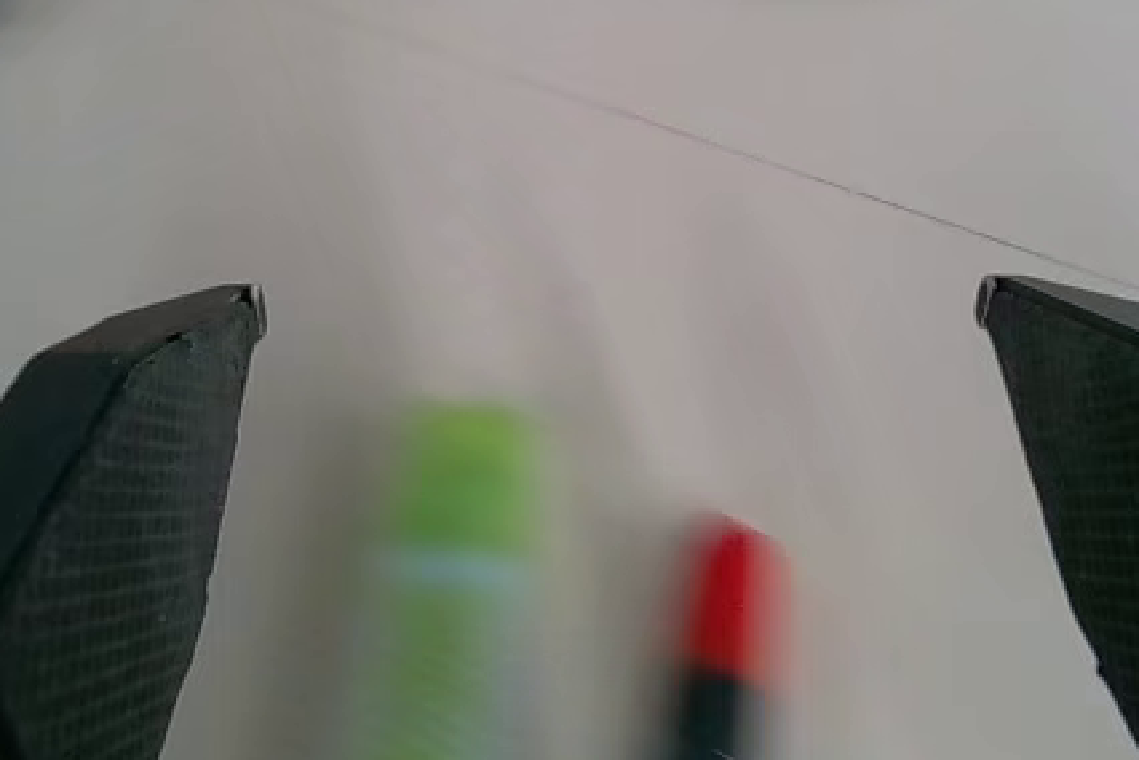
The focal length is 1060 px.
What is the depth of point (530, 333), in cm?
25.4
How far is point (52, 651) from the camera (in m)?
0.060
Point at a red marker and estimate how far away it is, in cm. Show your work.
Pixel: (739, 563)
Endpoints: (678, 696), (763, 707)
Span in the image = √((763 - 678)² + (707 - 696)²) = 86 px
Physical span ≈ 1.5 cm
Depth = focal length × physical span / span in the image = 1060 × 1.5 / 86 = 18.5 cm
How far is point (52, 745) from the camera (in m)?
0.060
